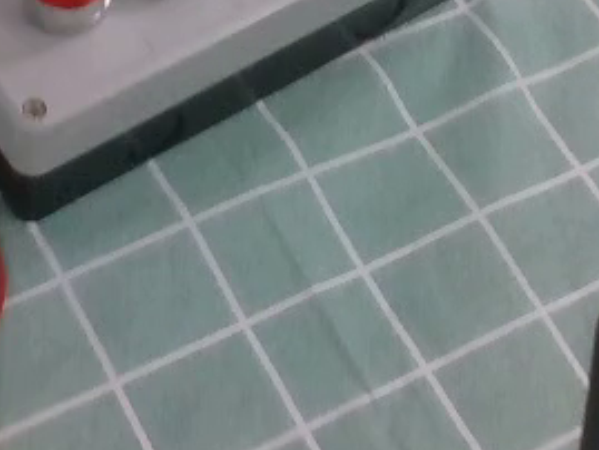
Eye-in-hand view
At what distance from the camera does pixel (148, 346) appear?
0.432m.

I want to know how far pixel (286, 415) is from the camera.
0.431m.

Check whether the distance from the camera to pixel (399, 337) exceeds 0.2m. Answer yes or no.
Yes.

